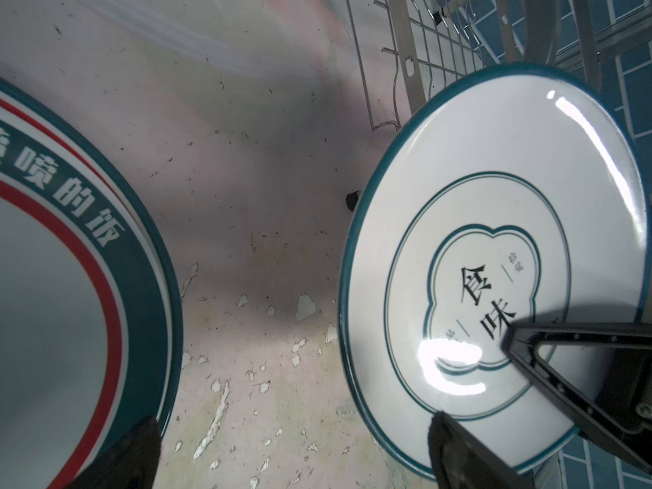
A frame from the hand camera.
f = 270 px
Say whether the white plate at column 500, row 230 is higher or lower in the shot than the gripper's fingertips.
higher
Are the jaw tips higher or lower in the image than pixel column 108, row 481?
higher
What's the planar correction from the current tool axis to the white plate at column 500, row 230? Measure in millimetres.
right 104 / up 39
